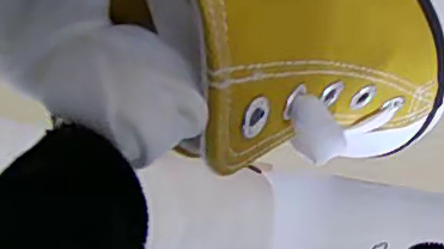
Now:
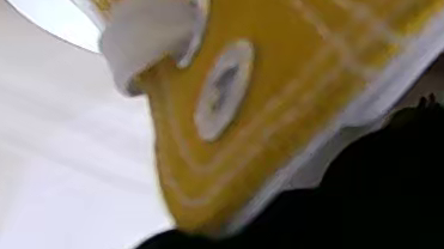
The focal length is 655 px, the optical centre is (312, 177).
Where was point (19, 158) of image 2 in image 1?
out of view
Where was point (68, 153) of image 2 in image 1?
out of view
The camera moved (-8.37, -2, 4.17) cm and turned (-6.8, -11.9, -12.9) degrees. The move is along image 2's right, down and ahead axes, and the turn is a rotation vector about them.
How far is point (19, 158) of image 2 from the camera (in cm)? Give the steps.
Same point in image 1: out of view, so can't triangulate
Depth by eye ≈ 38.7 cm
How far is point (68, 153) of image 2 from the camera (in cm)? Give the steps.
Same point in image 1: out of view, so can't triangulate
Depth by eye ≈ 39.3 cm
